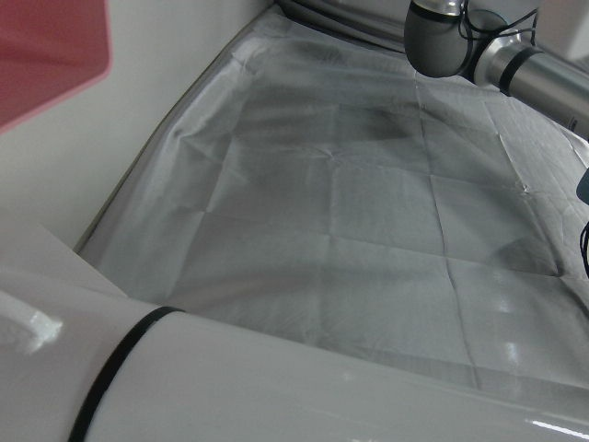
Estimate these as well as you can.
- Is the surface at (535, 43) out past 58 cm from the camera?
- Yes.
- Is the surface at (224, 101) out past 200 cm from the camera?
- No.
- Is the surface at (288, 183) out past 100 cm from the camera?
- No.
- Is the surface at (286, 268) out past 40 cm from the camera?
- Yes.
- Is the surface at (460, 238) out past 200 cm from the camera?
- No.
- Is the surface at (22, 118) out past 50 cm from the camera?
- No.
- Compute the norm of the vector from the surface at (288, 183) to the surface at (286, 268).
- 18.3 cm.
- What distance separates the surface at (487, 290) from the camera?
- 60.1 cm.
